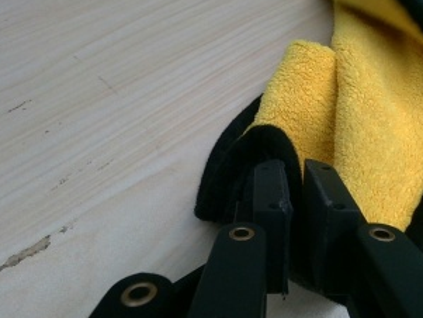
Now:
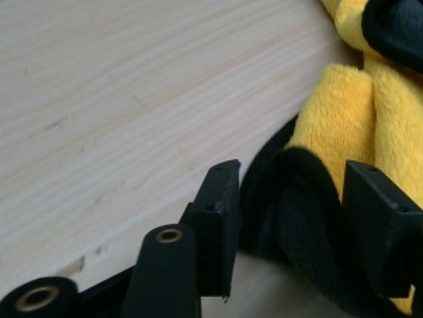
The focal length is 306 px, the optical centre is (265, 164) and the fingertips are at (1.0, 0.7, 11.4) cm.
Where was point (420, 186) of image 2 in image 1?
[375, 156]
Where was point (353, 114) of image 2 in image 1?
[316, 89]
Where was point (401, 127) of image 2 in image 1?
[359, 100]
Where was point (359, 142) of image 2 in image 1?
[321, 116]
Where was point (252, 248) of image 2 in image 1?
[217, 219]
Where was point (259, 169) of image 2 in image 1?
[226, 145]
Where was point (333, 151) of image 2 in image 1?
[297, 125]
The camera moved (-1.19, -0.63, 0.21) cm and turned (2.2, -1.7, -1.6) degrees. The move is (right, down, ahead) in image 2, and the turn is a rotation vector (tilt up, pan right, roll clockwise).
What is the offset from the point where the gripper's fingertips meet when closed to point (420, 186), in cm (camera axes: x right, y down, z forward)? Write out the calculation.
Same point in image 1: (375, 156)
Lens distortion: small
Corrected for the turn = (375, 156) rotated by (-2.2, 1.7, 1.6) degrees = (385, 171)
Parallax in x = 385 − 420 = -35 px
Pixels from centre = 385 − 265 = 120 px
Depth = (focal length × move right − pixels from centre × move ahead) / parallax = (306 × (-1.19) − 120 × 0.21) / (-35) = (-364.14 − 25.2) / (-35) = -389.34 / (-35) = 11.1 cm
Right of the camera = (x − centre x) × depth / focal length = (420 − 265) × 11.1 / 306 = 5.6 cm
Down from the camera = (y − centre y) × depth / focal length = (186 − 164) × 11.1 / 306 = 0.8 cm
From the fingertips = (right, down, depth) − fingertips = (5.6, 0.8, 11.1) − (1.0, 0.7, 11.4) = (4.6, 0.1, -0.3) cm
Between the fingers? maybe
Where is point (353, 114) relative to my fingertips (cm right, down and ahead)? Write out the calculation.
Same point in image 1: (316, 89)
Lens distortion: small
Corrected for the turn = (316, 89) rotated by (-2.2, 1.7, 1.6) degrees = (327, 103)
Parallax in x = 327 − 353 = -26 px
Pixels from centre = 327 − 265 = 62 px
Depth = (focal length × move right − pixels from centre × move ahead) / parallax = (306 × (-1.19) − 62 × 0.21) / (-26) = (-364.14 − 13.02) / (-26) = -377.16 / (-26) = 14.5 cm
Right of the camera = (x − centre x) × depth / focal length = (353 − 265) × 14.5 / 306 = 4.2 cm
Down from the camera = (y − centre y) × depth / focal length = (114 − 164) × 14.5 / 306 = -2.4 cm
From the fingertips = (right, down, depth) − fingertips = (4.2, -2.4, 14.5) − (1.0, 0.7, 11.4) = (3.2, -3.1, 3.1) cm
Between the fingers? no
